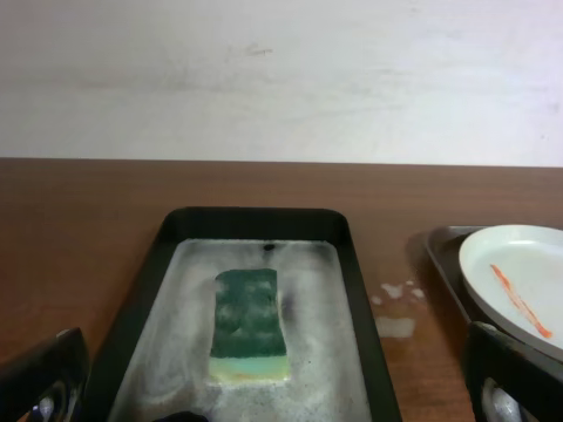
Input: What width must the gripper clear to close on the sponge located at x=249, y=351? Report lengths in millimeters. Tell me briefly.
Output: It measures about 48 mm.
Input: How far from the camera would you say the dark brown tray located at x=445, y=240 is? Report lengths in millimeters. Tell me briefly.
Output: About 432 mm from the camera.
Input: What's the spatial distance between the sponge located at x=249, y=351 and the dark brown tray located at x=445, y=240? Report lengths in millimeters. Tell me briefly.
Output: Around 278 mm, point to point.
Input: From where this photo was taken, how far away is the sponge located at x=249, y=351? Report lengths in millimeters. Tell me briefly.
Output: The camera is 261 mm from the sponge located at x=249, y=351.
